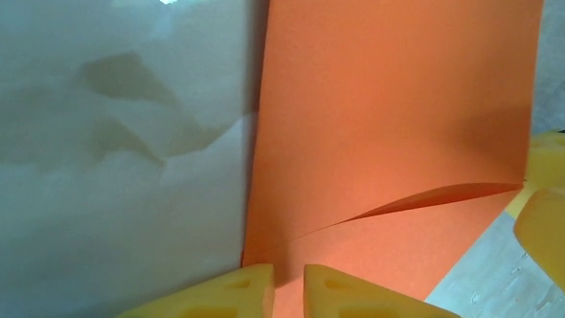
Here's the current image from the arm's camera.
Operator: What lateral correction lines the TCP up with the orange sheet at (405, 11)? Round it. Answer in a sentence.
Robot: That's 3cm right.
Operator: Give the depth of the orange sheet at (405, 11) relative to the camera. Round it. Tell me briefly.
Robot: Somewhere near 9cm.
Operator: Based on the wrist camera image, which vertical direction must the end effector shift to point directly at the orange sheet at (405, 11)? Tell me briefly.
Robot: Up in the wrist-cam view.
